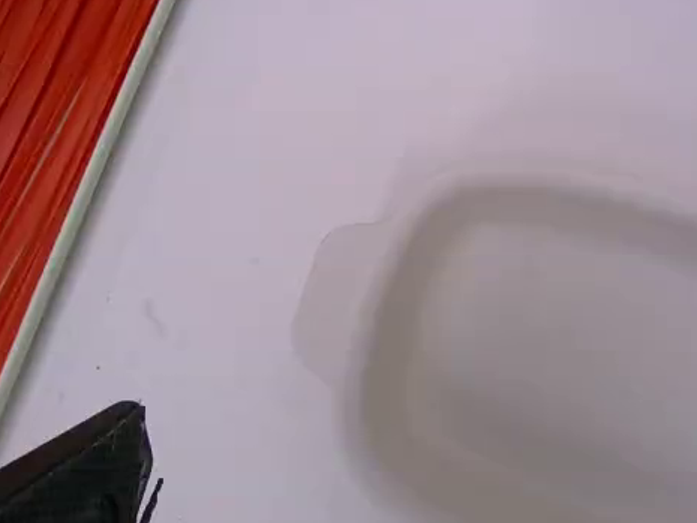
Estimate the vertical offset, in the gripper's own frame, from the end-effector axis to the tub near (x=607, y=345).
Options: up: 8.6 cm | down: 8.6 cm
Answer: down: 8.6 cm
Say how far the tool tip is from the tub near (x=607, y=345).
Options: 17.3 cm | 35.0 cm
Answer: 17.3 cm
